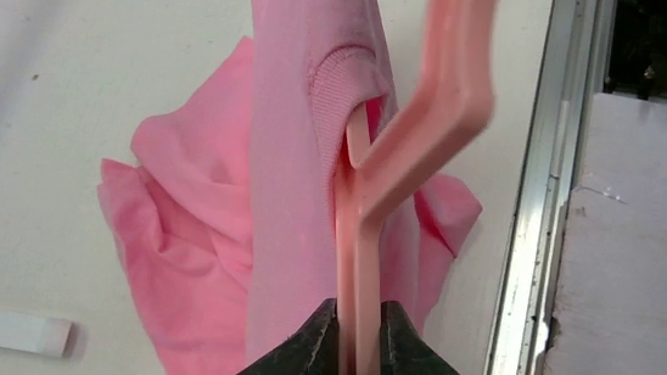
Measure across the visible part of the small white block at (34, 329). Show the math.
True span ~ 2.9 cm
Opposite edges: (31, 352), (36, 316)
Span in pixels = sqrt((36 - 31)**2 + (352 - 316)**2) = 36 px
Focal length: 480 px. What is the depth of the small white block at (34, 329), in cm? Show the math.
Distance from the camera = focal length * true span / span in pixels = 480 * 2.9 / 36 = 38.7 cm
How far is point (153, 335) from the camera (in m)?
0.383
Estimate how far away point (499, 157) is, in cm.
40.7
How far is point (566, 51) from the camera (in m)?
0.428
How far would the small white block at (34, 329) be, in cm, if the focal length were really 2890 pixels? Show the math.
Distance from the camera = focal length * true span / span in pixels = 2890 * 2.9 / 36 = 232.8 cm
